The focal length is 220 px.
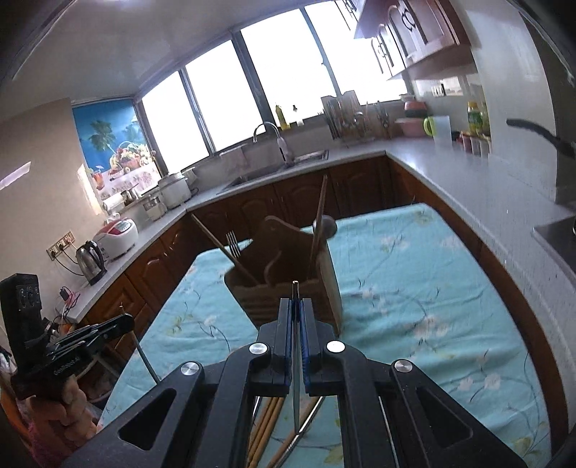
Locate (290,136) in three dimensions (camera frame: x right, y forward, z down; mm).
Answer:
(-12, 1576, -851)

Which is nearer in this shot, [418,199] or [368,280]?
[368,280]

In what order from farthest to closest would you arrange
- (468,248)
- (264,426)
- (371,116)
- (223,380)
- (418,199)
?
(371,116) > (418,199) > (468,248) > (264,426) > (223,380)

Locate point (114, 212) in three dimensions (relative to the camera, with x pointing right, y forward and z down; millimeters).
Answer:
(-1366, 1279, -257)

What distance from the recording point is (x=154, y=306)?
1051 mm

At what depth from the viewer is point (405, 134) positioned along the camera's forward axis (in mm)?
1208

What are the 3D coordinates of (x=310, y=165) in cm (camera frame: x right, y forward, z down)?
(10.7, 121.7, -46.5)

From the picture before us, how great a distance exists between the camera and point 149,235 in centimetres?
119.4

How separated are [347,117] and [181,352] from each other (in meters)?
1.572

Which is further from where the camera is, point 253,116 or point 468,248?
point 253,116

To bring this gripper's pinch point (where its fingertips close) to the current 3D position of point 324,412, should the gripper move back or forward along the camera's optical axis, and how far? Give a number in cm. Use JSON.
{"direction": "forward", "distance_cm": 8.0}

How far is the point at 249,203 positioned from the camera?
1.405 metres

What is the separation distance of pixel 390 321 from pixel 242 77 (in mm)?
2080

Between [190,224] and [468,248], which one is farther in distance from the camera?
[190,224]

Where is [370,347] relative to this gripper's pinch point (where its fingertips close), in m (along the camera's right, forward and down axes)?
(0.106, 0.139, 0.103)

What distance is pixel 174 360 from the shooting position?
34.4 centimetres

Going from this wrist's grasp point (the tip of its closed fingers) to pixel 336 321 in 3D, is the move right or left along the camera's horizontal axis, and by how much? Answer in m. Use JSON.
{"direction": "right", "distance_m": 0.062}

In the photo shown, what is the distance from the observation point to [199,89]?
5.180 feet

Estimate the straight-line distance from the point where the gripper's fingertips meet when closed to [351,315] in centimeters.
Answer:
23.1

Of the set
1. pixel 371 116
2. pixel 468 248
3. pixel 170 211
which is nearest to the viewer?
pixel 468 248

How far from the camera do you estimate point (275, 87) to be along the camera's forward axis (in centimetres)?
151.7

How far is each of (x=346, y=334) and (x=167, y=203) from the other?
5.967 ft

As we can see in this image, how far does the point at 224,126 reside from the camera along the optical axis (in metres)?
1.750

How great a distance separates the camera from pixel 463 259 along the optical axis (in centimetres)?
32.2

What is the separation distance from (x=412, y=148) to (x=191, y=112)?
193.1 cm

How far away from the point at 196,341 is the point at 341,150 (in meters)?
1.328

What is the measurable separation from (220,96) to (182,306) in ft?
6.303
